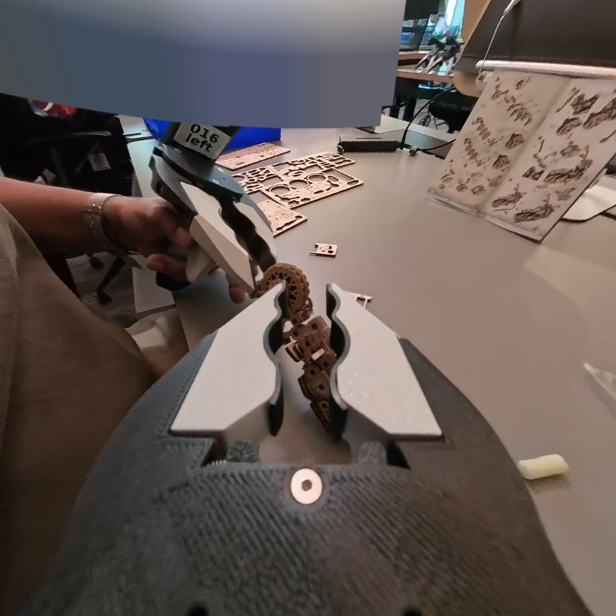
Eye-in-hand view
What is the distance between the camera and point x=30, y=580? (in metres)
0.114m
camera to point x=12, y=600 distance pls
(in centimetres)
10.8cm
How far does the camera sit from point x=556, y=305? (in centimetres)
25.9cm
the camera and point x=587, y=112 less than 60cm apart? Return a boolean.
true
